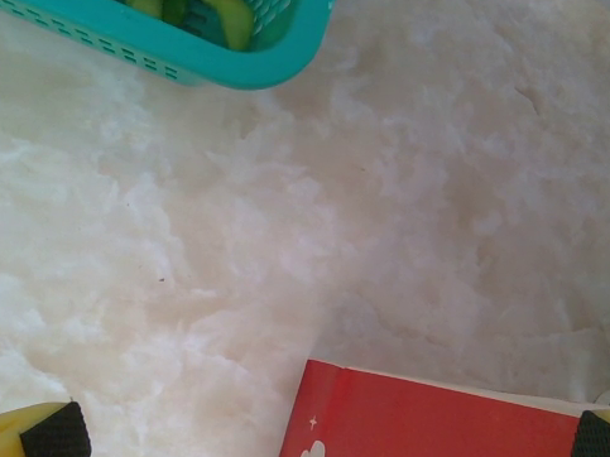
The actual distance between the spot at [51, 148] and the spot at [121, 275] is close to 7.5 cm.
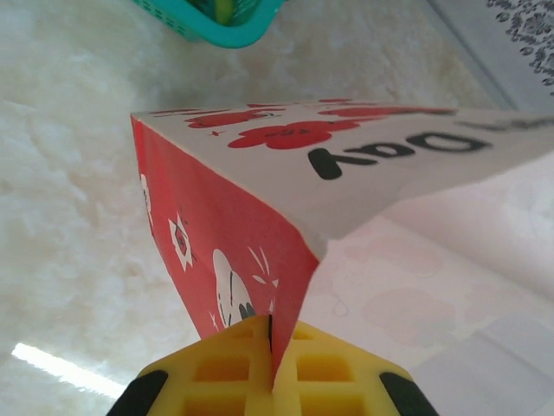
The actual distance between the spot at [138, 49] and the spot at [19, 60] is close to 9.3 cm.
